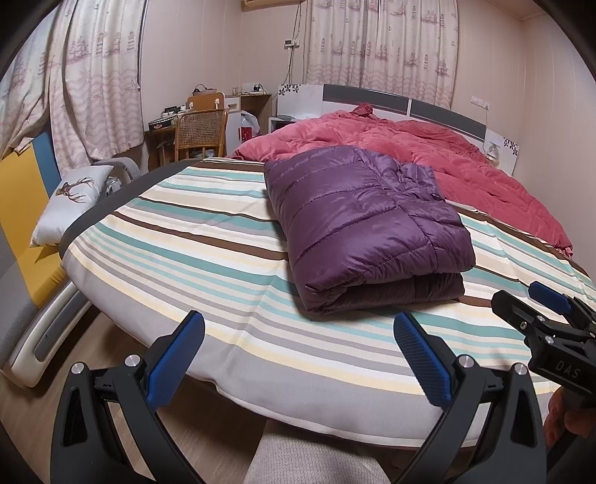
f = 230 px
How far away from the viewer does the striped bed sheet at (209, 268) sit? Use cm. 34.1
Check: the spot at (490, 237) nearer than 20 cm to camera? no
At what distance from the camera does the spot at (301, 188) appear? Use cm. 34.5
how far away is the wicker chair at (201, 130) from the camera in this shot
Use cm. 131.3
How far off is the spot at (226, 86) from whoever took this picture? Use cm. 205.8
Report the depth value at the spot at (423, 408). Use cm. 17.2
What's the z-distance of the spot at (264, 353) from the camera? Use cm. 23.4
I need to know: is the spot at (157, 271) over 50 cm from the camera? no
